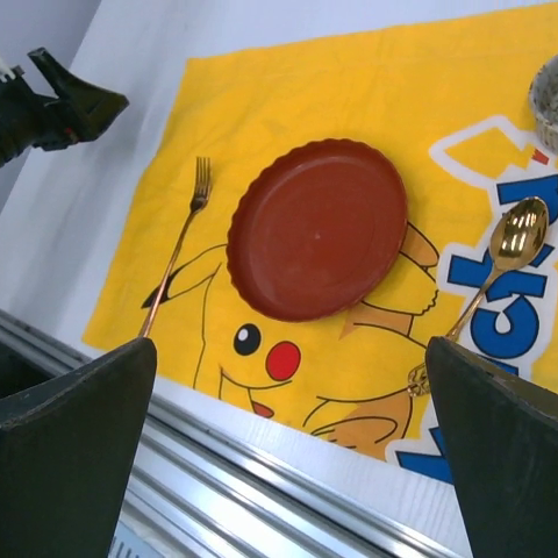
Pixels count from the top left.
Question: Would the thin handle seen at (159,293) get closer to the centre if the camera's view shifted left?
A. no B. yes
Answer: B

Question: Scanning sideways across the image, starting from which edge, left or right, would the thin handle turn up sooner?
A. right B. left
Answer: B

